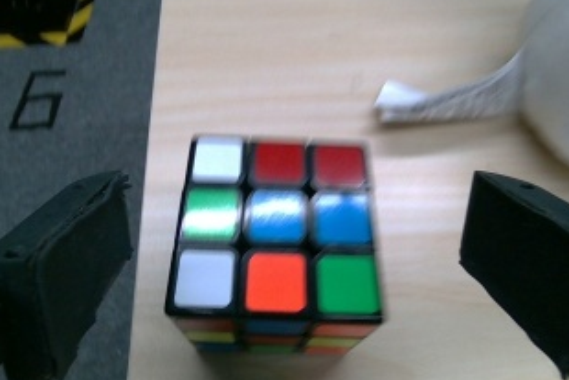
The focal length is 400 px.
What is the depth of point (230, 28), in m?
0.247
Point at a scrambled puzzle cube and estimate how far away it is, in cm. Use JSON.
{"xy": [274, 292], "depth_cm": 10.3}
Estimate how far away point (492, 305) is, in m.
0.157
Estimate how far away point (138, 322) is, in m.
0.153
